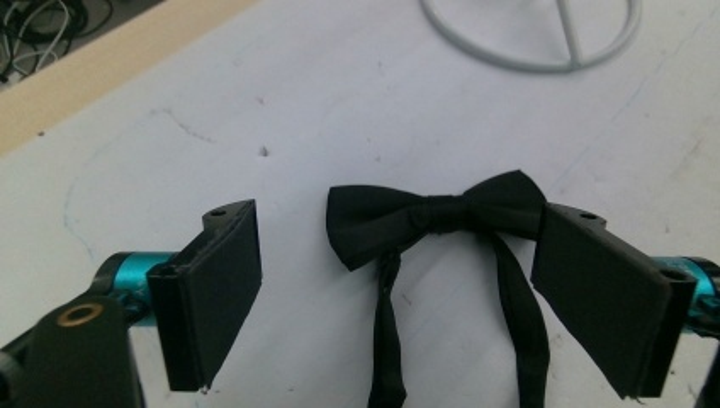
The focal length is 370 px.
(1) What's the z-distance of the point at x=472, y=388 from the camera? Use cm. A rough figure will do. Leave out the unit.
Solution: 15
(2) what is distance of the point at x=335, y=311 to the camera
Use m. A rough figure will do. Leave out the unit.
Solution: 0.16
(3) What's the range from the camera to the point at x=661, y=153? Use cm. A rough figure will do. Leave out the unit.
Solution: 19
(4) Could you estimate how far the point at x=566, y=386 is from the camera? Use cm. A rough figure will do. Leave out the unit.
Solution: 14
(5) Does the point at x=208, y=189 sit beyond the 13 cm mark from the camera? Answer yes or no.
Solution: yes
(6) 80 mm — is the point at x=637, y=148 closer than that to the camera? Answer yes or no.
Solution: no
